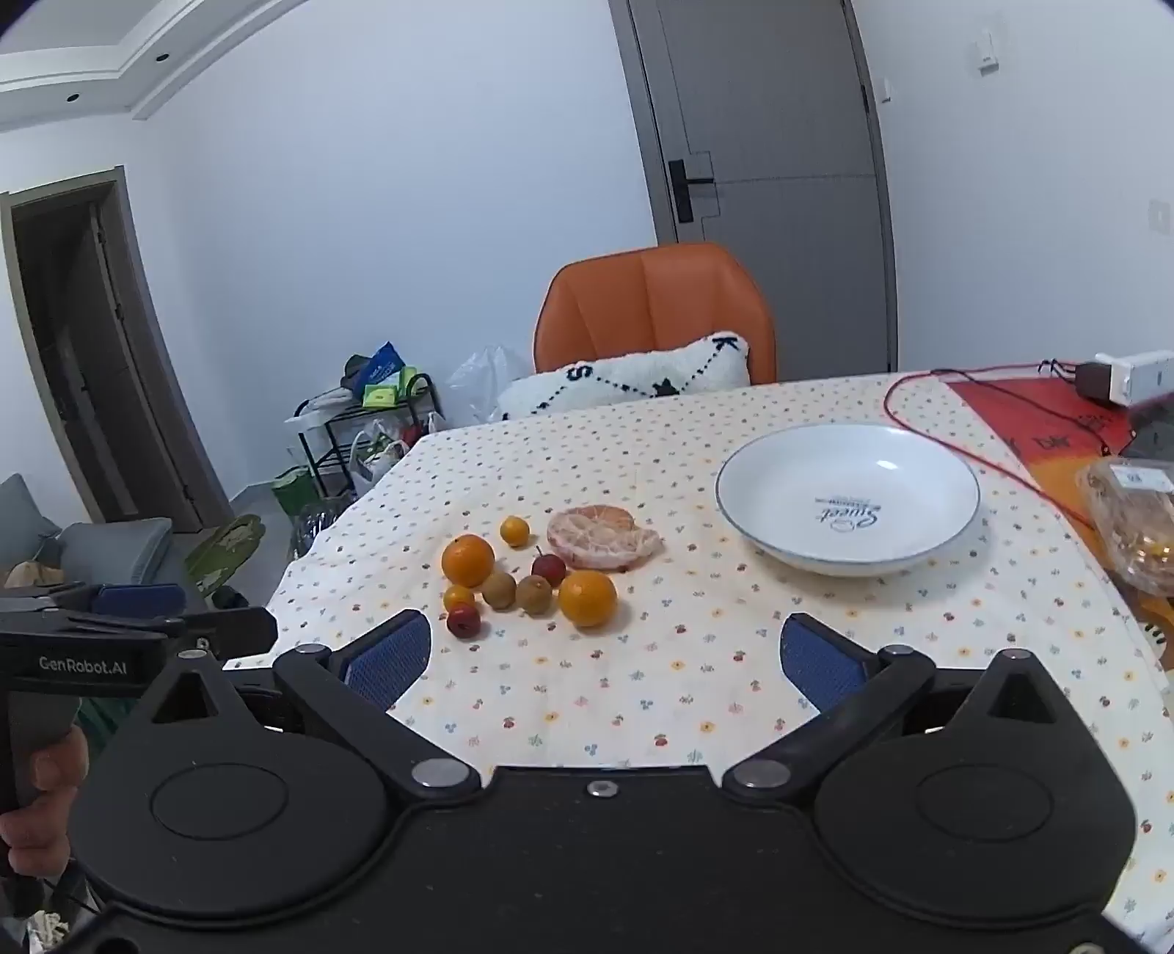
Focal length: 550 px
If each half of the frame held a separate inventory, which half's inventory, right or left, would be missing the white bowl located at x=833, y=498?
Left
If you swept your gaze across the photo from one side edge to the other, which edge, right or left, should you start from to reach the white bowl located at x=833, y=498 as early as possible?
Right
